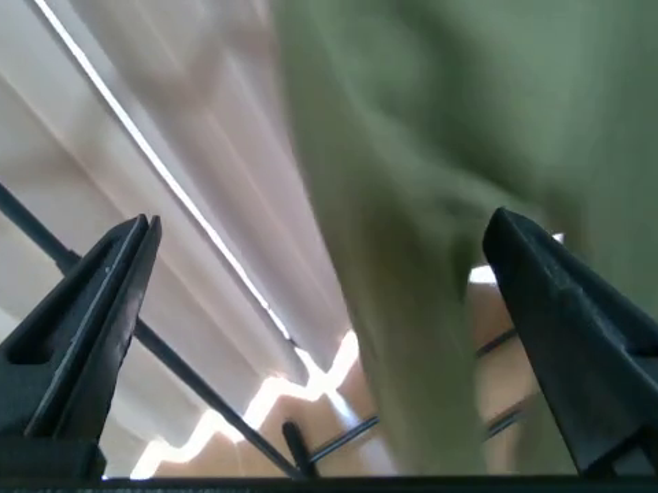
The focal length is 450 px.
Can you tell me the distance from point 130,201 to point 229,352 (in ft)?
1.407

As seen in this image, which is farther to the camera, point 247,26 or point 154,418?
point 154,418

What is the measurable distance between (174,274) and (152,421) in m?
0.417

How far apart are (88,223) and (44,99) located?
0.204m

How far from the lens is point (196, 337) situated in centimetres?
90.1

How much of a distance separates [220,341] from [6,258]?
0.434 m

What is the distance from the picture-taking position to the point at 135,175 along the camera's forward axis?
0.645 meters

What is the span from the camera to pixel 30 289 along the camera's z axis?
68.6 centimetres

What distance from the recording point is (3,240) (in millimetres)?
615

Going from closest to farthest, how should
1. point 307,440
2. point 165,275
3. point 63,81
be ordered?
point 63,81 → point 165,275 → point 307,440

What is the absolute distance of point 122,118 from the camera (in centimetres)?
59.3

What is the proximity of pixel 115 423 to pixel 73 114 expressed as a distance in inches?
27.49

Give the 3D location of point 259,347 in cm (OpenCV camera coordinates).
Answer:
(-15.6, 22.5, 98.9)

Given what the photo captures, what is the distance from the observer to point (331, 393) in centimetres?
114.9

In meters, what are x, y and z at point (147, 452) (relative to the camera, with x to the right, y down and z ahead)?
(-0.441, 0.502, 1.044)

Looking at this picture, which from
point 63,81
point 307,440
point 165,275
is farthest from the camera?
point 307,440

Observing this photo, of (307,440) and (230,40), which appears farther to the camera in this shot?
(307,440)

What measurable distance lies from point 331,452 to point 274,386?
0.201 metres

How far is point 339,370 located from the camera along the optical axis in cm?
118.0

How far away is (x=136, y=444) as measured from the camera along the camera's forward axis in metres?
1.007

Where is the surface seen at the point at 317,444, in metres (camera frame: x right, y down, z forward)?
(-0.030, 0.473, 1.065)

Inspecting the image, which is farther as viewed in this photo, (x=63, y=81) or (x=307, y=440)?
(x=307, y=440)

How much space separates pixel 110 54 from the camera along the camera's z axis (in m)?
0.547
